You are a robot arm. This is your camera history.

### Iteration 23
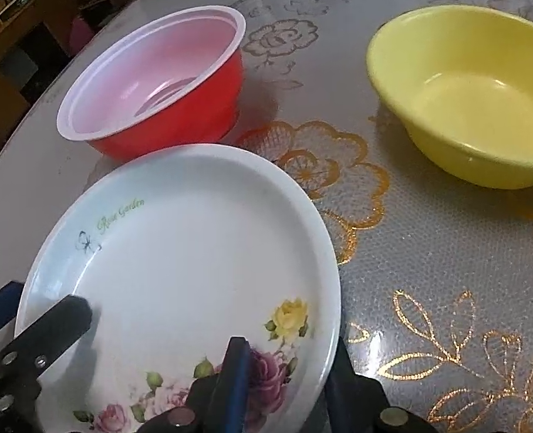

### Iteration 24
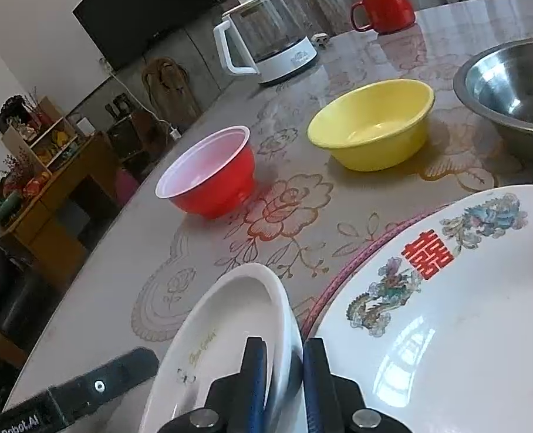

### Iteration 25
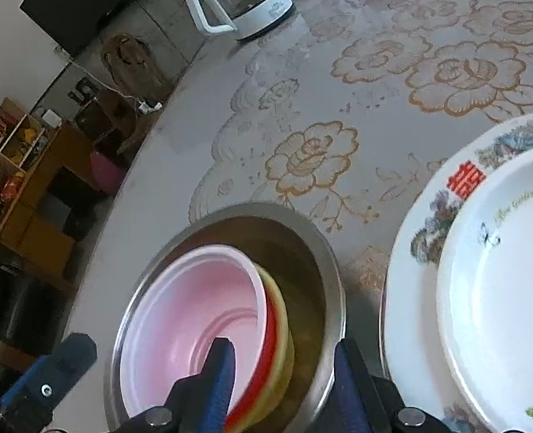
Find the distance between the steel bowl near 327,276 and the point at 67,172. Just about 3.011 m.
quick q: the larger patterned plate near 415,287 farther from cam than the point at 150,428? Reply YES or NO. YES
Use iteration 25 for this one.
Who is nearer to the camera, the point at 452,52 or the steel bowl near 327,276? The steel bowl near 327,276.
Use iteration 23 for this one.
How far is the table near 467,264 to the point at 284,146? It's about 0.106 m.
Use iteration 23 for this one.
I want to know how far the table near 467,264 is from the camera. Estimated at 0.124 m.
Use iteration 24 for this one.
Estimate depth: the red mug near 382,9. Somewhere near 0.561 m.
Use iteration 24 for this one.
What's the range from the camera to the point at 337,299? 0.161 m or so.
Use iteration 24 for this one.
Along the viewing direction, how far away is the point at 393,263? Close to 0.165 m.
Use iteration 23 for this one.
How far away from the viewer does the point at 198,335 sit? Close to 0.142 m.
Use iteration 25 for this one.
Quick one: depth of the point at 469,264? The camera is 0.143 m from the point at 469,264.
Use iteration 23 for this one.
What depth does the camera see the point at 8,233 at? Depth: 0.229 m.
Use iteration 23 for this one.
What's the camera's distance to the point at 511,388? It's 0.095 m away.
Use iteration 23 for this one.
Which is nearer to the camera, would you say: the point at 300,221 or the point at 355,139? The point at 300,221 is nearer the lens.
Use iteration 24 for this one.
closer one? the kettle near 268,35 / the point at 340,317 The point at 340,317, it seems.
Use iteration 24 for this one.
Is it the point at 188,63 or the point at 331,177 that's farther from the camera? the point at 188,63
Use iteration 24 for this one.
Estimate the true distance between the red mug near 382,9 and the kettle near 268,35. Approximately 0.218 m.
